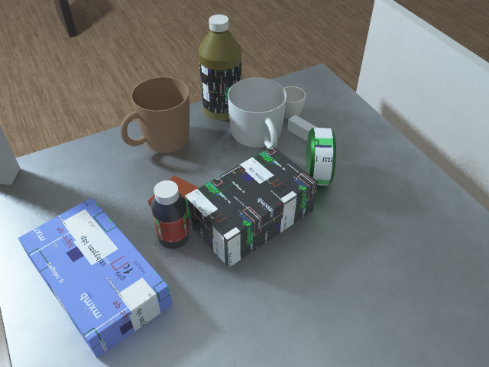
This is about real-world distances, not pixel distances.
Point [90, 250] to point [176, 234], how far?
approx. 0.11 m
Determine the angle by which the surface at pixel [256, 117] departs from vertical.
approx. 1°
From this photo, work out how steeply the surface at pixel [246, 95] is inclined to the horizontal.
approx. 87°
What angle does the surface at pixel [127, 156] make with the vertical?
approx. 90°
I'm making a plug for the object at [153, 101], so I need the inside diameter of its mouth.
approx. 0.09 m
